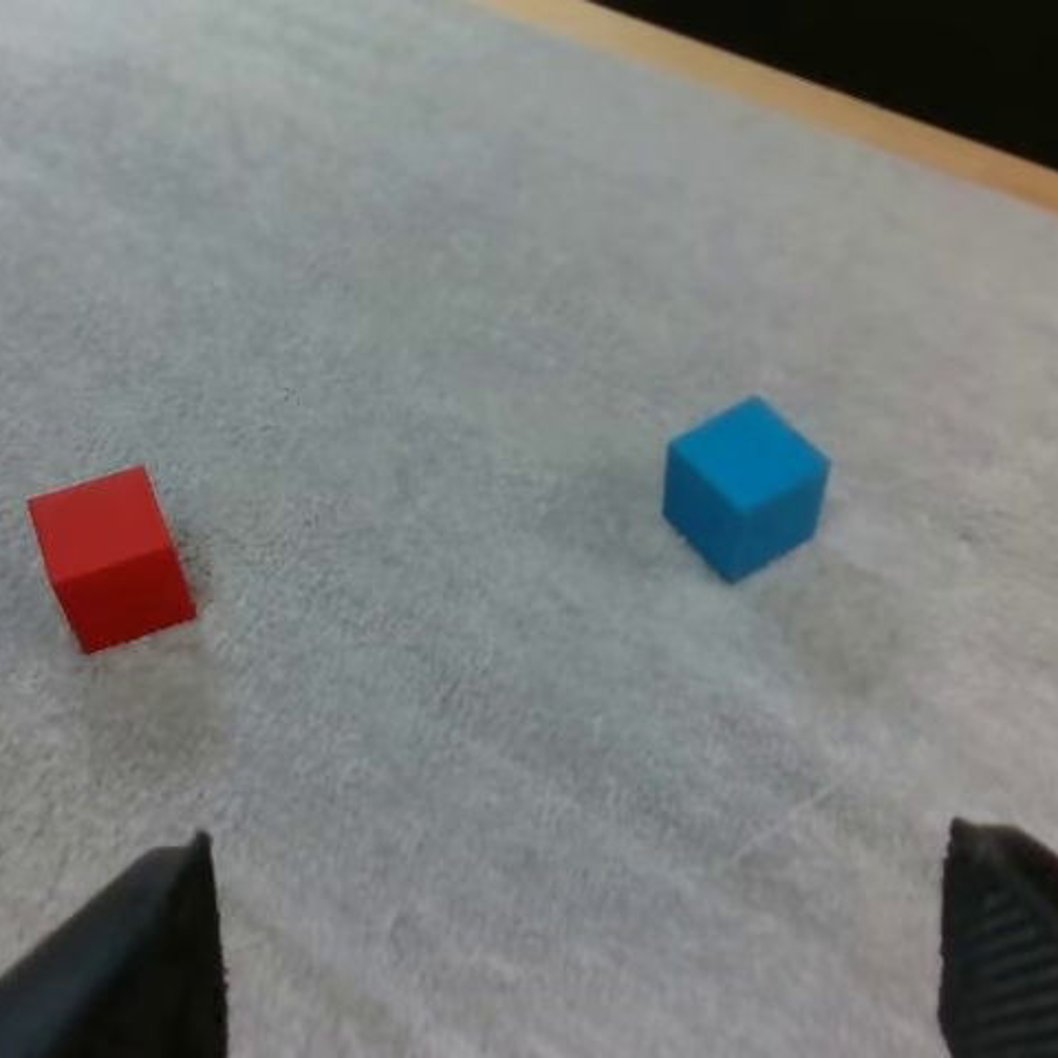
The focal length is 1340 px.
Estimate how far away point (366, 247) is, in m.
0.59
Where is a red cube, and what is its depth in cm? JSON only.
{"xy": [115, 556], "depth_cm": 43.2}
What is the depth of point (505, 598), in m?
0.47
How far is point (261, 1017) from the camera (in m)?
0.38
